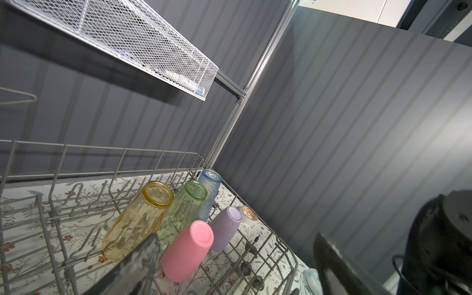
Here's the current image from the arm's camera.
Seen from the wrist camera, the lilac tumbler at x=225, y=223 is offset from the fingertips by 2.5 centimetres to the left.
The pink tumbler at x=185, y=253 has a depth from the camera of 32.7 centimetres.
The lilac tumbler at x=225, y=223 lies ahead of the gripper tips, along the gripper axis, by 25.0 centimetres.
